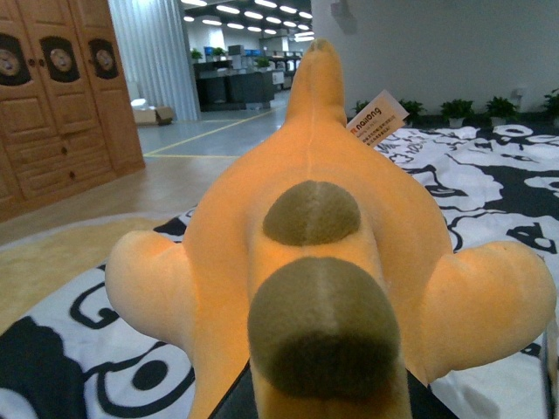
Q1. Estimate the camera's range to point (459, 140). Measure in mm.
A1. 1144 millimeters

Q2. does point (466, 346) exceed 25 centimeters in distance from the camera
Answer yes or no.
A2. No

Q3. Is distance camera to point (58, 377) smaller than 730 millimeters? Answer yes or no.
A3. Yes

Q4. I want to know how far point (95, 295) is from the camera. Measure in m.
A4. 0.469 meters

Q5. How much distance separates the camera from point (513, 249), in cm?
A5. 13.1 centimeters

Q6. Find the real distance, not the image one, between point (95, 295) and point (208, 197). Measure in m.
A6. 0.422 meters

